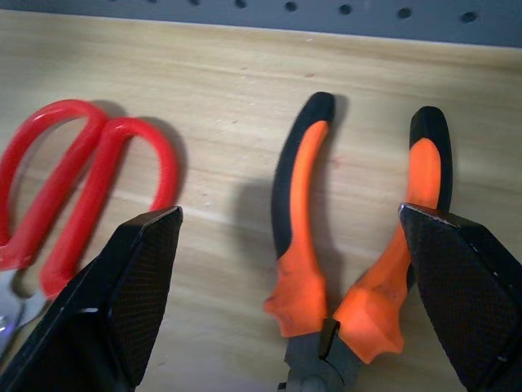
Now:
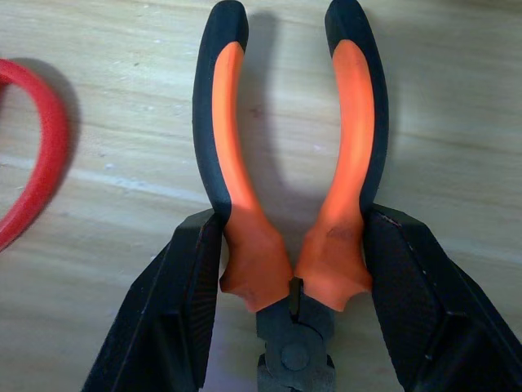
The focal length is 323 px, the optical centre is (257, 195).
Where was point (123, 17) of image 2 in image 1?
[225, 85]
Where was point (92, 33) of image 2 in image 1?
[200, 98]
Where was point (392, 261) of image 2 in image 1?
on the gripper
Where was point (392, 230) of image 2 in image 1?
on the gripper
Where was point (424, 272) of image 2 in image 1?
on the gripper
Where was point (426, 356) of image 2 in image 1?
on the gripper
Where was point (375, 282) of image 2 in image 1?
on the gripper
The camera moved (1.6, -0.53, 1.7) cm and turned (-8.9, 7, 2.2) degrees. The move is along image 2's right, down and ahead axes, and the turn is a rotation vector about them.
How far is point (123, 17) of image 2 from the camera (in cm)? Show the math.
In image 1: (225, 85)
Lens distortion: small
Corrected for the turn = (225, 85) rotated by (8.9, -7, -2.2) degrees = (175, 24)
Parallax in x = 175 − 123 = 52 px
Pixels from centre = 175 − 257 = -82 px
Depth = (focal length × move right − pixels from centre × move ahead) / parallax = (323 × 1.6 − (-82) × 1.7) / 52 = (516.8 − (-139.4)) / 52 = 656.2 / 52 = 12.6 cm
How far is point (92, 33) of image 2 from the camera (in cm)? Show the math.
In image 1: (200, 98)
Lens distortion: small
Corrected for the turn = (200, 98) rotated by (8.9, -7, -2.2) degrees = (148, 39)
Parallax in x = 148 − 92 = 56 px
Pixels from centre = 148 − 257 = -109 px
Depth = (focal length × move right − pixels from centre × move ahead) / parallax = (323 × 1.6 − (-109) × 1.7) / 56 = (516.8 − (-185.3)) / 56 = 702.1 / 56 = 12.5 cm
